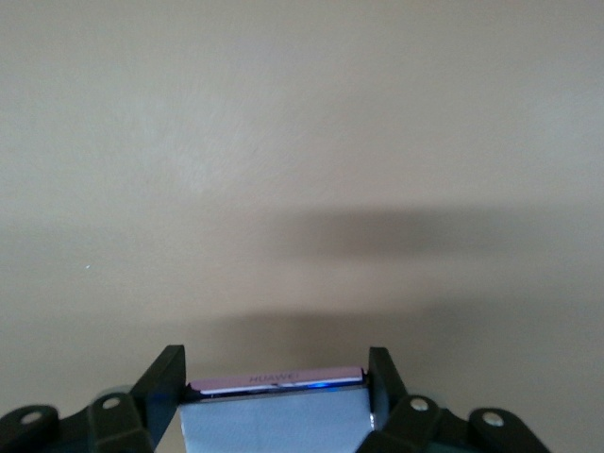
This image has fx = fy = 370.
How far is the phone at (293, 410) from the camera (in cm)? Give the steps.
Real size: about 7.2 cm
Edge pixels: (179, 410), (370, 410)
Size in the image = 370 - 179 = 191 px
Distance = focal length * real size / size in the image = 370 * 7.2 / 191 = 13.9 cm
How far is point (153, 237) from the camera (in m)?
0.226
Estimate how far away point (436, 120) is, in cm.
21.4
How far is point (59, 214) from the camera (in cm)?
22.6
